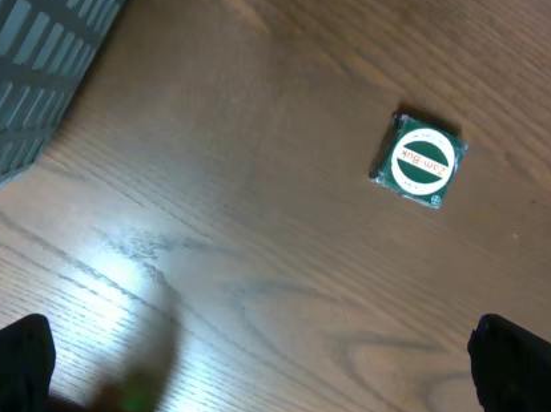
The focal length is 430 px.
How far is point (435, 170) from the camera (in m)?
0.36
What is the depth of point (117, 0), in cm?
31.1
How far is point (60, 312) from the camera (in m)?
0.38
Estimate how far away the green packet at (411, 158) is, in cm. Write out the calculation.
Actual size ≈ 6.4 cm
Edge pixels: (383, 146), (453, 176)
Size in the image = √((453 - 383)² + (176 - 146)²) = 76 px
Distance from the camera = focal length × actual size / size in the image = 430 × 6.4 / 76 = 36.2 cm
